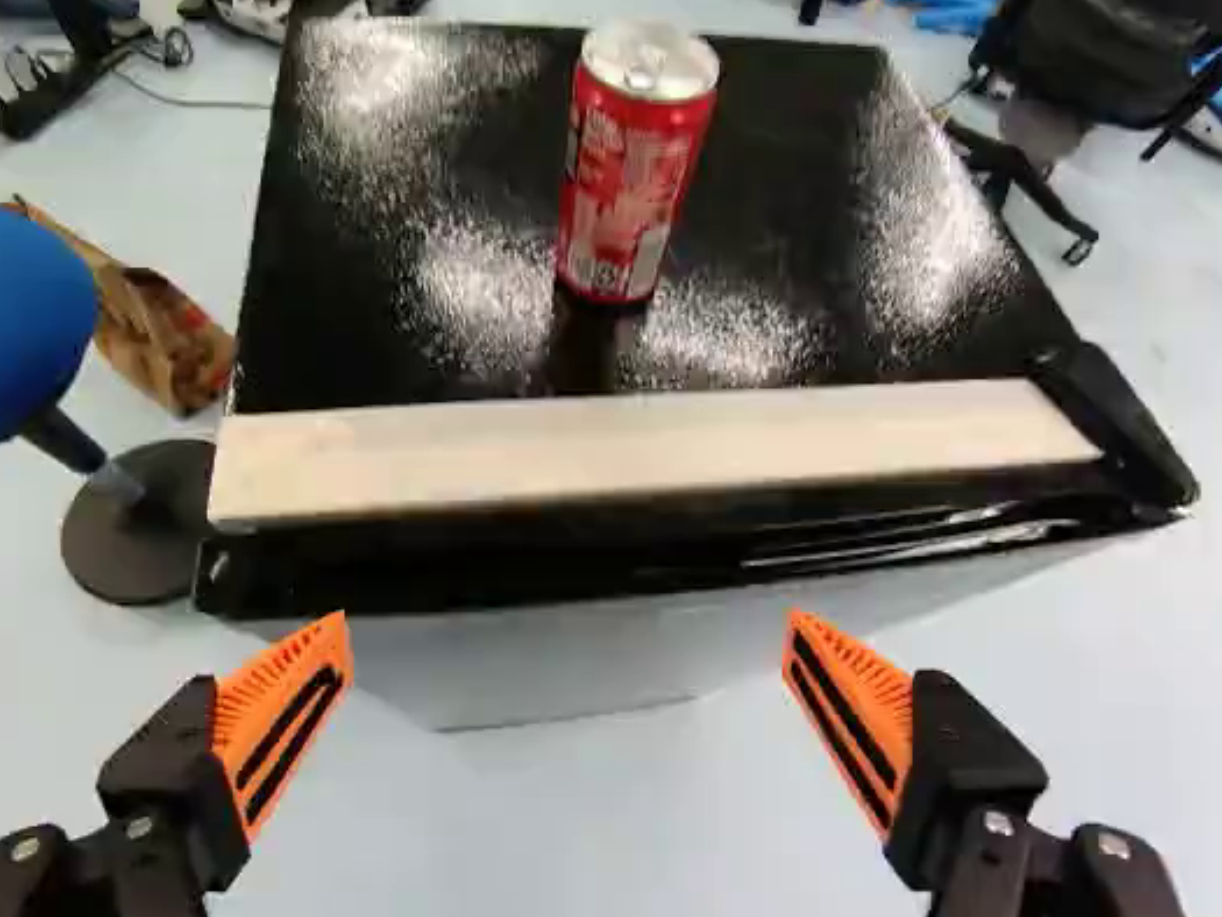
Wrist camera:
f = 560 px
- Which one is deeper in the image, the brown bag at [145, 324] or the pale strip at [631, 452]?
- the brown bag
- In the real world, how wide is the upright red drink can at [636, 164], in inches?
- 2.2in
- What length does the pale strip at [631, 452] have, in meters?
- 0.424m
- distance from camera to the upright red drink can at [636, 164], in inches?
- 9.2in
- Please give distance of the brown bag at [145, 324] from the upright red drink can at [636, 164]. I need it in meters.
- 1.024m
